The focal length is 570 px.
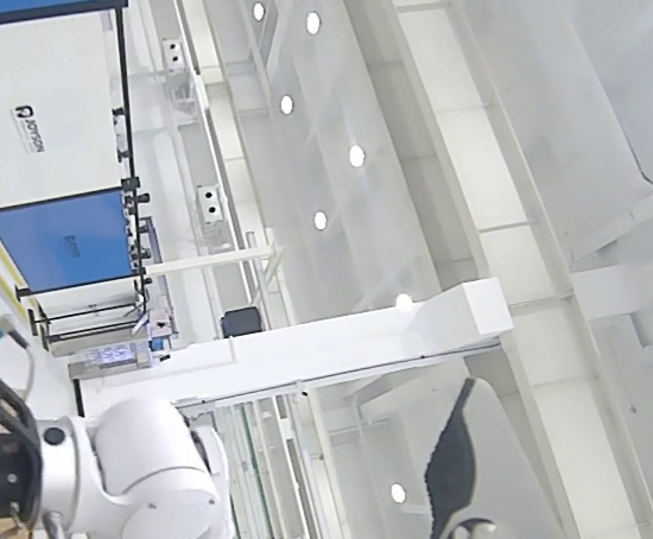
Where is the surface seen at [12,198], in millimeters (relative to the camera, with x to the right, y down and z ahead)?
(-1878, -467, 3224)

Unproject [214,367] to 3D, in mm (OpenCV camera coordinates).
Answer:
(-1133, 1005, 5814)

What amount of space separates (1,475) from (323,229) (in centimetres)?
757.7

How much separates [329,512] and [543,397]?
11.058ft

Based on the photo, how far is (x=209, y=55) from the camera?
820.1 centimetres

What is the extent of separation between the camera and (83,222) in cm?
367.3

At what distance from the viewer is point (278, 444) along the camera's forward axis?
7422 mm

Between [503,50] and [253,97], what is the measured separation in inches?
139.30

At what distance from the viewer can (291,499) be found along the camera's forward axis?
7194 millimetres

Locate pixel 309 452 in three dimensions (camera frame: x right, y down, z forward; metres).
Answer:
(-0.181, 2.417, 7.442)

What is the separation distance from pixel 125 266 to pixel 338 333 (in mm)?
2481

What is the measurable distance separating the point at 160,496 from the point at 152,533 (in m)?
0.031

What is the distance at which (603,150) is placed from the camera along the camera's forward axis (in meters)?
5.259

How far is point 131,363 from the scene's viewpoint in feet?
18.856

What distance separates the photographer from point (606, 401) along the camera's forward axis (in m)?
5.265

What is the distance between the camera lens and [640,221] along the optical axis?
16.559 ft

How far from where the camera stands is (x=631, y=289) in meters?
5.261
